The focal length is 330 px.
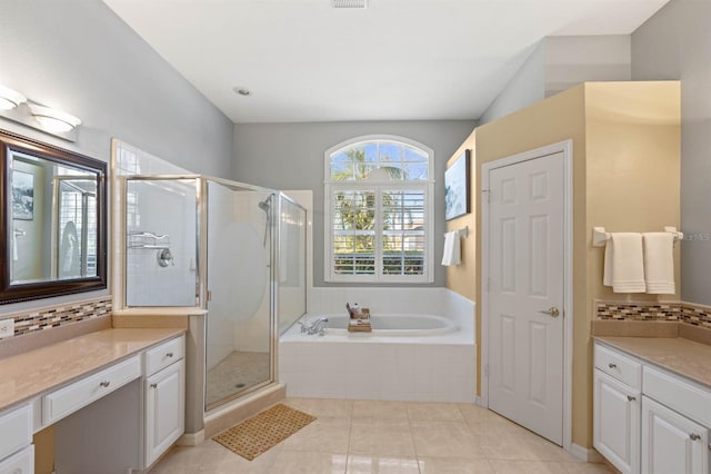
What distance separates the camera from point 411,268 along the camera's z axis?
13.7ft

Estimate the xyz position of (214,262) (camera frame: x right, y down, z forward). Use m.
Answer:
(-1.11, 0.20, 2.61)

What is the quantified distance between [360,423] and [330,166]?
9.71 ft

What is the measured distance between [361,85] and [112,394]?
3082 mm

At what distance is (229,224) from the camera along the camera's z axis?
2.85m

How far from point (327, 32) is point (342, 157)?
1924mm

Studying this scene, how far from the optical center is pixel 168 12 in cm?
227

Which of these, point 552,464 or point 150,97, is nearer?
point 552,464

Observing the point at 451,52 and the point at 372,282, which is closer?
the point at 451,52

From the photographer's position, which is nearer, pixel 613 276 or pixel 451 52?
pixel 613 276

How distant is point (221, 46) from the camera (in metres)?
2.62

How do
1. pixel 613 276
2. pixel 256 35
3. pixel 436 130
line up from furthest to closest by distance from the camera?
pixel 436 130 → pixel 256 35 → pixel 613 276

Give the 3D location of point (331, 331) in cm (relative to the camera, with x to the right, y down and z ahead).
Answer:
(-23, 90, 315)

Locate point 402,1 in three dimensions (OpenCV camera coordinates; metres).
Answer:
(0.31, -1.53, 2.15)

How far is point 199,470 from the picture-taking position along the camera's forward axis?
2.04 m

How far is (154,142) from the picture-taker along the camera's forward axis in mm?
2674

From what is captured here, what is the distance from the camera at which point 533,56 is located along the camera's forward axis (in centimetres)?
271

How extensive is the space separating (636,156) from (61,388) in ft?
10.9

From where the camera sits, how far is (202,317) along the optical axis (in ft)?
7.61

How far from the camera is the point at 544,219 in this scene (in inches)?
93.1

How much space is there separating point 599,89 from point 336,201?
2868mm

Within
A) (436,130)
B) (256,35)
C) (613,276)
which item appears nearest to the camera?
(613,276)

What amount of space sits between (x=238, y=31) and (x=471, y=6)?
1.67 metres
